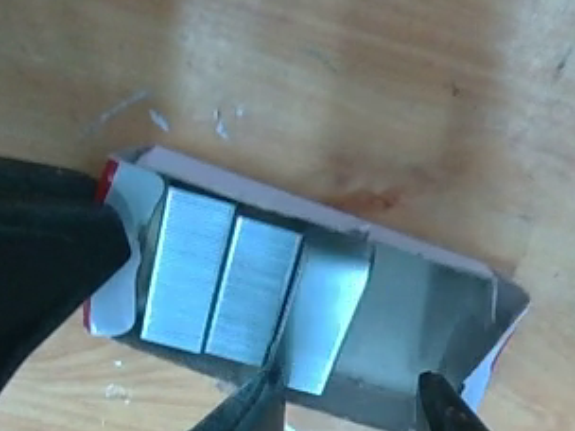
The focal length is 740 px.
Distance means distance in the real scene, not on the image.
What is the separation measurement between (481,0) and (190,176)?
5.8cm

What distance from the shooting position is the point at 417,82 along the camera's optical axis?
0.414 feet

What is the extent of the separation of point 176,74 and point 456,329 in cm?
7.1

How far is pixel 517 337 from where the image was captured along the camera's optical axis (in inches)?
5.72

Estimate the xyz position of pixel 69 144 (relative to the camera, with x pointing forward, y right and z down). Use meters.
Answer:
(0.140, -0.039, -0.012)

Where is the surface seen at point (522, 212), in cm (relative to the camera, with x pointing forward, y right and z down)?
(13.4, 4.4, -0.1)

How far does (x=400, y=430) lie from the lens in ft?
0.503

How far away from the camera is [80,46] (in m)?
0.132

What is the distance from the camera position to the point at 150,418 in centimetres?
16.8

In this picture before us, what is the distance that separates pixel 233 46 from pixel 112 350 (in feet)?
0.234

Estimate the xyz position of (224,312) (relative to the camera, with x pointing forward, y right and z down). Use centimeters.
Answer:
(14.2, -1.2, 1.9)

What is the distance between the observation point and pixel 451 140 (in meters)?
0.130

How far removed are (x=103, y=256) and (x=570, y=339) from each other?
9.2cm

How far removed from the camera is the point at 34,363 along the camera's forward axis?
6.49 inches

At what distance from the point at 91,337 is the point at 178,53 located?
0.065 meters

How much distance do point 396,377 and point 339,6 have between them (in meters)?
0.074

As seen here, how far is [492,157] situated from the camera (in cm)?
13.0

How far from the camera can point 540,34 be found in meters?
0.120
